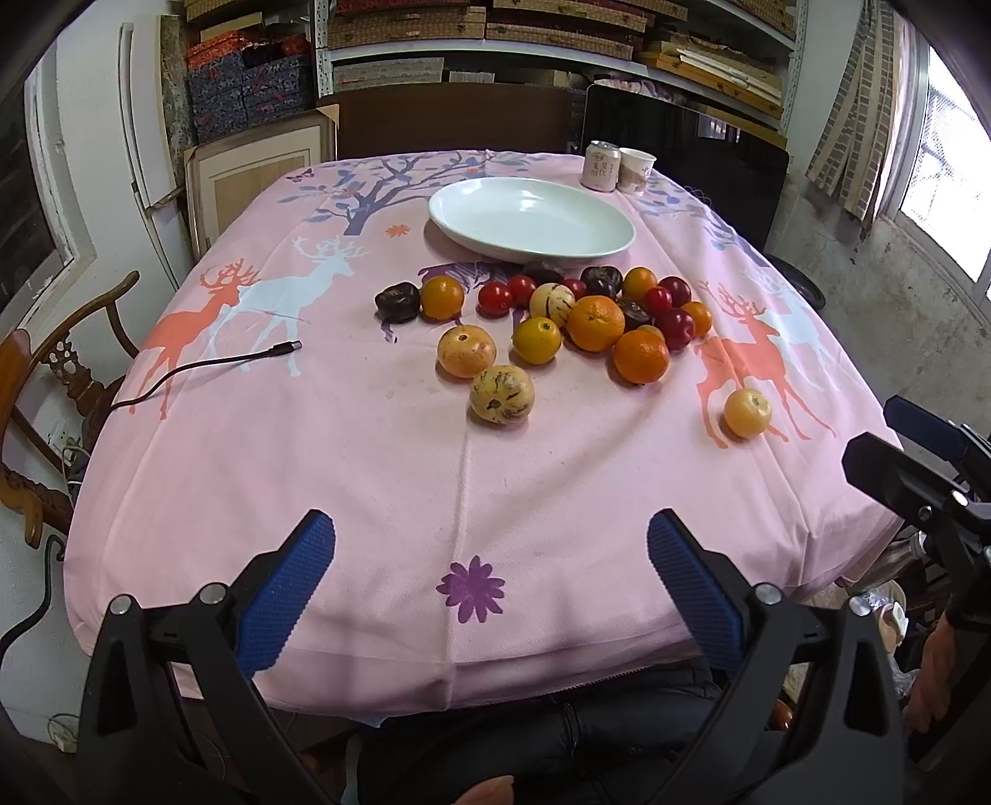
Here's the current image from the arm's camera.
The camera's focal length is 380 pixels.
To pass between the pale orange round fruit @ x=596, y=322 and the dark fruit @ x=397, y=303 without going around either, which side of the pale orange round fruit @ x=596, y=322 should the fingers skim past, left or right?
1: right
2: left
2
Were the pale orange round fruit @ x=596, y=322 swapped with the dark fruit @ x=397, y=303, would the pale orange round fruit @ x=596, y=322 move toward the right side of the frame?
1: yes
2: no
2
